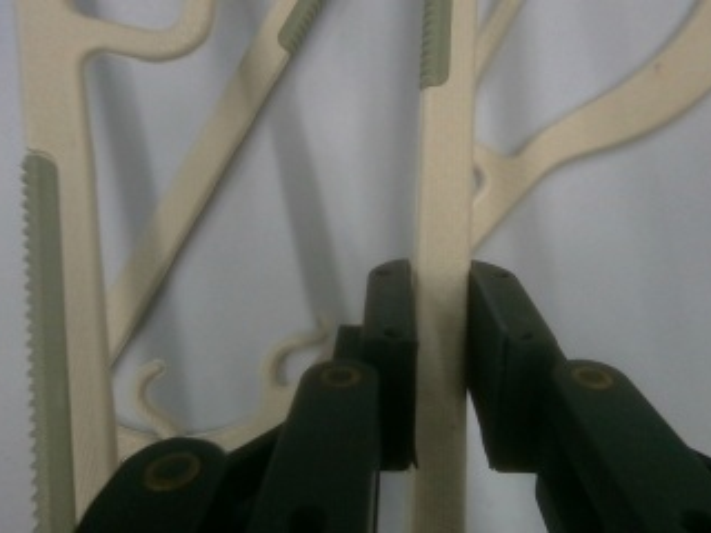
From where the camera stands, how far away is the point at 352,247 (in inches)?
5.91

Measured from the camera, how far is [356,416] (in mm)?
62

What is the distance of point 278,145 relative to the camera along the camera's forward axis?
152 millimetres

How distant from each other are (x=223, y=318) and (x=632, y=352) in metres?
0.127

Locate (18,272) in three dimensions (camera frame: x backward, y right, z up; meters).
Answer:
(-0.162, -0.107, -0.002)

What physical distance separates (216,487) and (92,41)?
0.133 m

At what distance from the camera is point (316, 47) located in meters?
0.151

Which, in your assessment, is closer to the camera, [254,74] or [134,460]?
[134,460]

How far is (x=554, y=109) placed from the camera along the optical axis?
0.143 m

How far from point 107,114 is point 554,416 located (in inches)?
6.20

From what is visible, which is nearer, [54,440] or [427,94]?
[427,94]

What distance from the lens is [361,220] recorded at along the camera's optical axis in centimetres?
15.0

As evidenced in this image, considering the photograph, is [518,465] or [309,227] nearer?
[518,465]

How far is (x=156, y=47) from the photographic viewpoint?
14.3 centimetres

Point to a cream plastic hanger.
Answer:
(445,167)

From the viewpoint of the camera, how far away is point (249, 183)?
15.3 cm

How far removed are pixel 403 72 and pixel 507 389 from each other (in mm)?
110

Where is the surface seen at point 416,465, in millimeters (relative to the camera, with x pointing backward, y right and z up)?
(-86, 11, -36)
